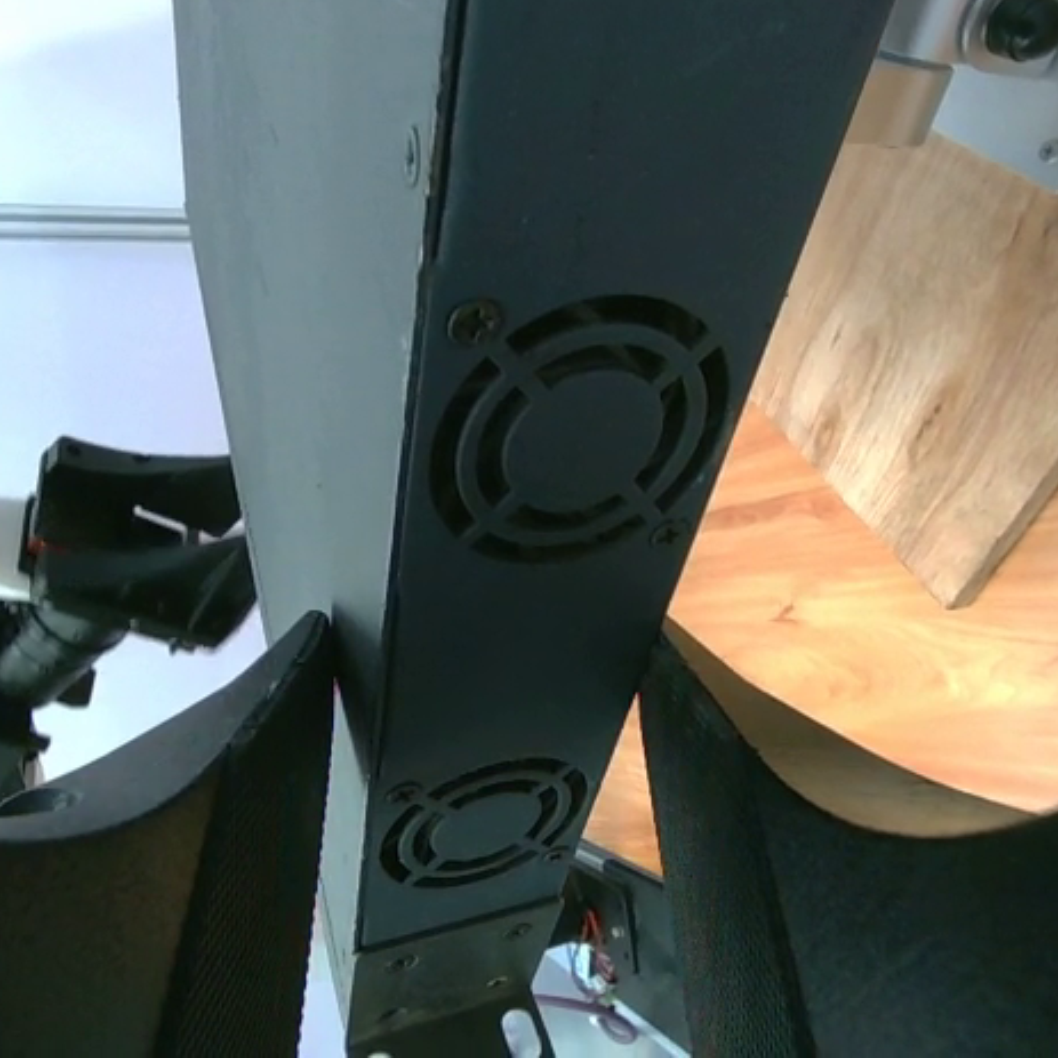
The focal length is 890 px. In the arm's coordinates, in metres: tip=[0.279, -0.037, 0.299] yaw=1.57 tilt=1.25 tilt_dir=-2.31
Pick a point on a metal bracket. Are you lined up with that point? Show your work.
Metal bracket: pixel (1029, 115)
Spot straight below the gripper: right of the picture
Error right in the picture ≈ -0.113 m
Error up in the picture ≈ 0.136 m
Picture right, in the arm's axes = (cos(yaw), sin(yaw)) = (cos(1.57), sin(1.57)) = (0.001, 1.000)
Picture up, in the arm's axes = (-sin(yaw), cos(yaw)) = (-1.000, 0.001)
Move = error right × picture right + error up × picture up = -0.113 × (0.001, 1.000) + 0.136 × (-1.000, 0.001) = (-0.136, -0.113) m
Target = tip + move = (0.279, -0.037) + (-0.136, -0.113) = (0.143, -0.150) m
Distance to move = √((-0.136)² + (-0.113)²) = 0.177 m
Lined up (within 0.02 m)? 0.177 ≥ 0.02, so no
